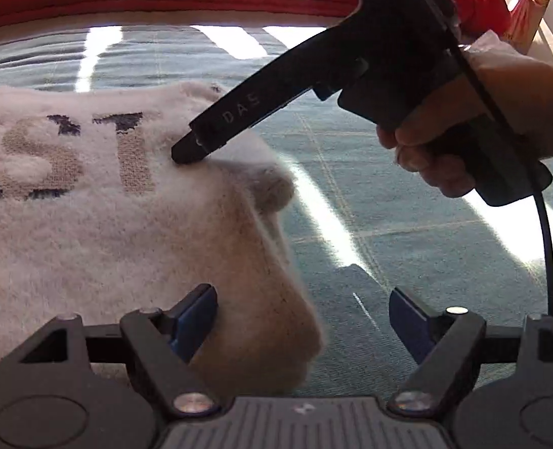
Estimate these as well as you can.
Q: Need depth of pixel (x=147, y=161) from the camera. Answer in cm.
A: 20.8 centimeters or so.
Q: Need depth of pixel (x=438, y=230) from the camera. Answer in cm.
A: 31.6 centimeters or so.
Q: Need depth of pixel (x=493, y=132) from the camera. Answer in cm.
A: 14.9 centimeters or so.
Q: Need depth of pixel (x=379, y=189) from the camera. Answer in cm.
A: 34.4 centimeters or so.
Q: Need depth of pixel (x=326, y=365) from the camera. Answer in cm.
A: 21.3 centimeters or so.
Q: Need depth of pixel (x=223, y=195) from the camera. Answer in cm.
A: 18.6 centimeters or so.
